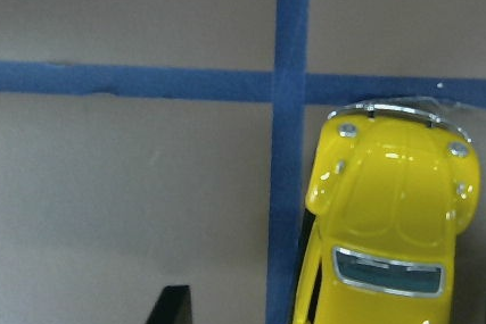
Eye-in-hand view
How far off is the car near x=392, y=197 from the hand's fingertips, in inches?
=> 1.7
